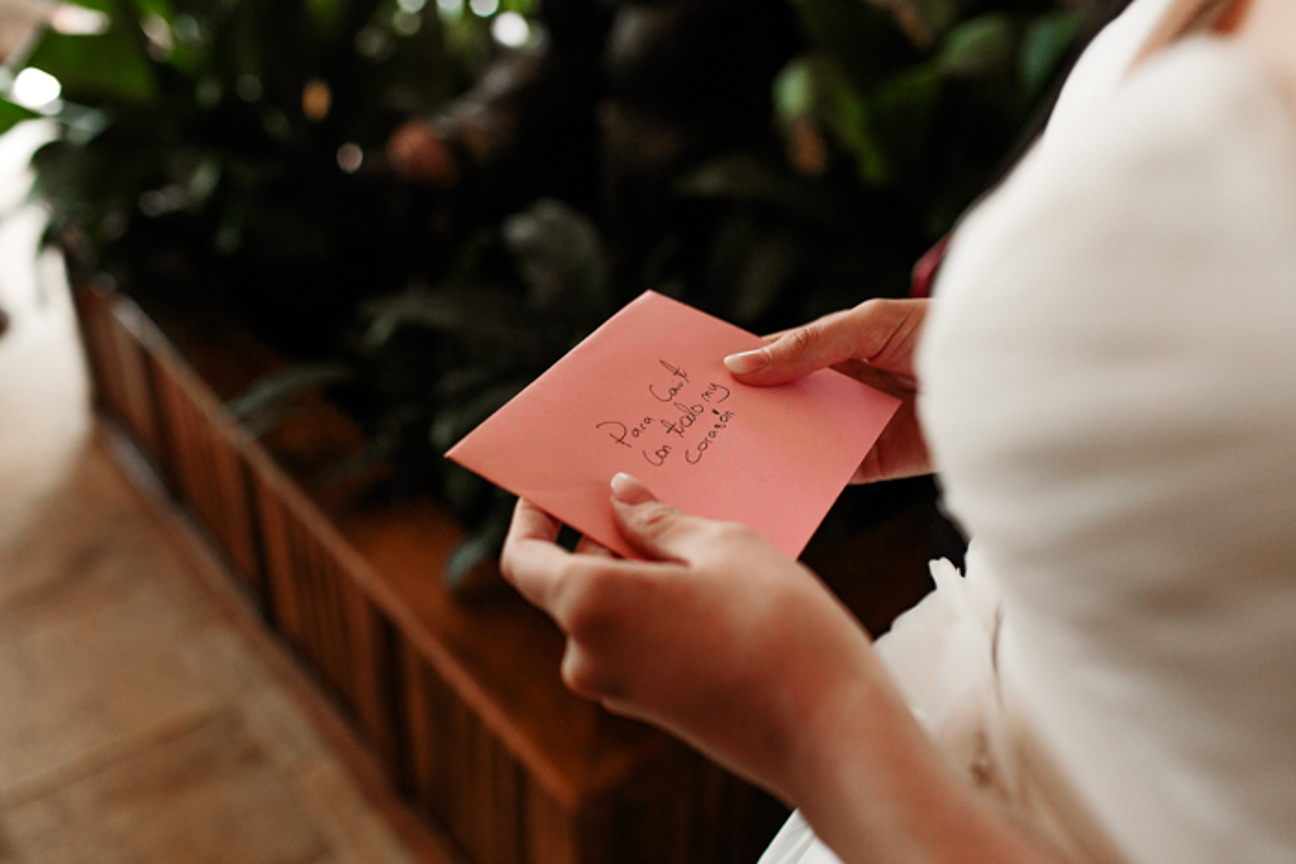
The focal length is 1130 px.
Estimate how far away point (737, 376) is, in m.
0.434
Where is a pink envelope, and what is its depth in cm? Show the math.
Position in the image: (676, 430)
Endpoints: (450, 448), (876, 437)
Size in pixels = sqrt((876 - 450)^2 + (448 - 437)^2) = 426 px
Physical size ≈ 15.5 cm
Distance from the camera = focal length * physical size / size in pixels = 1130 * 15.5 / 426 = 41.1 cm
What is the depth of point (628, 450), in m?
0.401
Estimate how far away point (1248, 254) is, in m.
0.254
